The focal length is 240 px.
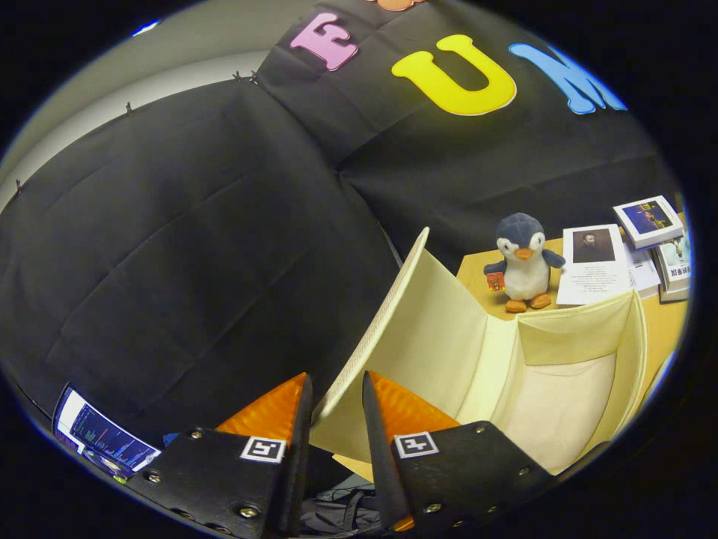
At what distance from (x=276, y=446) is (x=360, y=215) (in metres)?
0.956

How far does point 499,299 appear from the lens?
1.920ft

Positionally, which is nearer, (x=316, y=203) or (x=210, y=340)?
(x=210, y=340)

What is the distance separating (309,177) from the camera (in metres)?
0.798

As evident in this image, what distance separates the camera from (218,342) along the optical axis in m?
0.540

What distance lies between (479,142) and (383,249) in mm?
621

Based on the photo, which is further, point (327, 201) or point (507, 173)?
point (327, 201)

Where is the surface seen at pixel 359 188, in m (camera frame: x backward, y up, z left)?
(-0.981, 0.390, -0.007)

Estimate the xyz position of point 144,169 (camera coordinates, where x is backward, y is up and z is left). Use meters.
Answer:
(-0.412, 0.322, 0.560)

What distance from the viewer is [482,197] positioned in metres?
0.729

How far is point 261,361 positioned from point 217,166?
67.2 cm

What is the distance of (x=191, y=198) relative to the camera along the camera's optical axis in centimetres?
52.6

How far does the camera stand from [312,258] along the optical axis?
2.620 feet

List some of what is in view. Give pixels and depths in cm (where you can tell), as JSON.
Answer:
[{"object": "lit screen", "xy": [102, 438]}, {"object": "printed card", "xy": [591, 266]}, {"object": "plush penguin", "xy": [523, 261], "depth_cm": 41.8}, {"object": "wooden table", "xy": [663, 322]}, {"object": "cream fabric storage box", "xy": [625, 351]}]

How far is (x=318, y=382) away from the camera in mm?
744

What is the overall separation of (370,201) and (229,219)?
0.596 metres

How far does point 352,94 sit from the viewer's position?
0.653 metres

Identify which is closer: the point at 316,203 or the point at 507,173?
the point at 507,173
